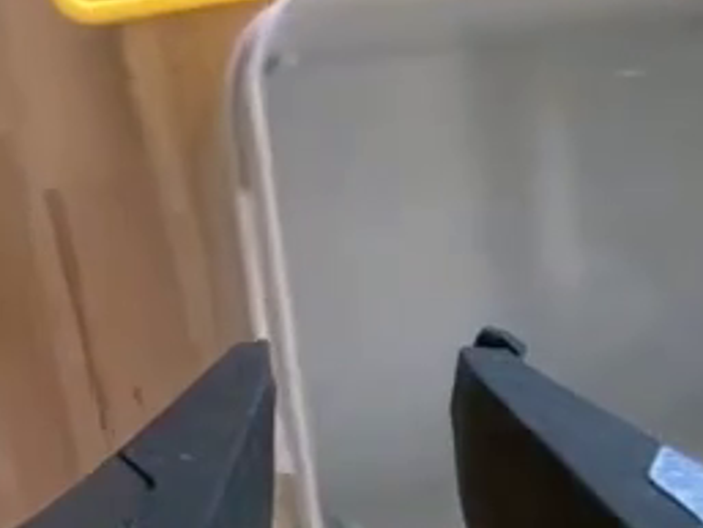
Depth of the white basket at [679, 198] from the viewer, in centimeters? Around 32.1 centimeters.
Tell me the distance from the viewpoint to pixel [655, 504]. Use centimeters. Around 6.9 centimeters.
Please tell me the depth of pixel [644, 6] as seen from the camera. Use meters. Around 0.281 meters.
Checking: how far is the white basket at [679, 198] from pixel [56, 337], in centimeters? Around 22.1 centimeters.
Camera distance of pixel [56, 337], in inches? Around 11.5 inches.
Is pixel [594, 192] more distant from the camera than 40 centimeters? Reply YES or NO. NO.
